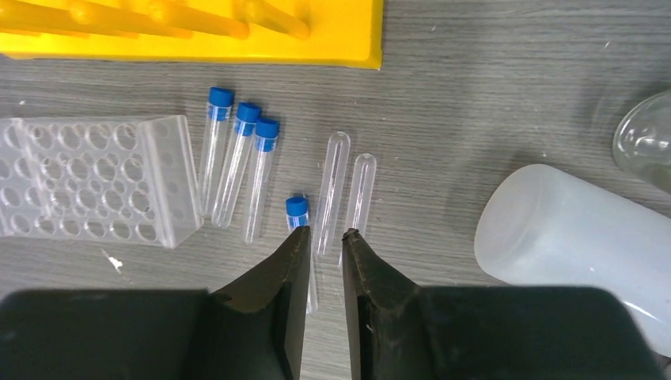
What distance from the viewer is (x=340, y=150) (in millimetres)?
200

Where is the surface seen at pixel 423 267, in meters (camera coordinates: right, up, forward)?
(0.058, -0.046, 0.215)

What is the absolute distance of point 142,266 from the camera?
260 millimetres

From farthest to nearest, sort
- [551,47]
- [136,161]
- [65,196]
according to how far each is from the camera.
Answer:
[65,196] → [136,161] → [551,47]

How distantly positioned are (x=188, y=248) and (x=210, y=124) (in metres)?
0.096

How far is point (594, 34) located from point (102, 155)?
0.269m

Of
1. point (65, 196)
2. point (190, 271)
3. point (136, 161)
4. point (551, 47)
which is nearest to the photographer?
point (551, 47)

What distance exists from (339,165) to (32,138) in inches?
7.87

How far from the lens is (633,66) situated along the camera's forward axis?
6.31 inches

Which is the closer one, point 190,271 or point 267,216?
point 267,216

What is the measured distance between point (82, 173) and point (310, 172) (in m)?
0.142

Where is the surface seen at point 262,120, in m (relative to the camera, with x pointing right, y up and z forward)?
(-0.040, 0.042, 0.197)

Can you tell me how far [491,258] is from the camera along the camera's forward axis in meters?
0.162

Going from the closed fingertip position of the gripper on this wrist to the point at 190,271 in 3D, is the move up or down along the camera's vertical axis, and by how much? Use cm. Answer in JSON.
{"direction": "down", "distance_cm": 3.9}

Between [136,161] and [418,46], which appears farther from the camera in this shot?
[136,161]

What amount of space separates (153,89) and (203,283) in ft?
0.458

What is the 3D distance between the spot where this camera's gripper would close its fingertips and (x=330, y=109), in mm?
79

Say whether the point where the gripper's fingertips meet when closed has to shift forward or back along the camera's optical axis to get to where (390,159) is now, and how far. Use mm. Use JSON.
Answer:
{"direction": "forward", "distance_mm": 47}

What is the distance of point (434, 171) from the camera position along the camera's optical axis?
194 millimetres

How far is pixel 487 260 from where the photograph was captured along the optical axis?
0.545ft

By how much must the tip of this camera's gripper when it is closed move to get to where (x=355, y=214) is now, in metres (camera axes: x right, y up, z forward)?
(0.018, 0.005, 0.063)

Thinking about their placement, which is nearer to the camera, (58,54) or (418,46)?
(418,46)

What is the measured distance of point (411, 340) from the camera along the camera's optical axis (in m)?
0.039

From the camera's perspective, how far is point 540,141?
7.02 inches

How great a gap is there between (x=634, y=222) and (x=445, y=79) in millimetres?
104

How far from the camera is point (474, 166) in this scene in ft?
0.620

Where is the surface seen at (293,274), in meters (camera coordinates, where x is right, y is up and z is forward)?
(-0.010, -0.022, 0.093)
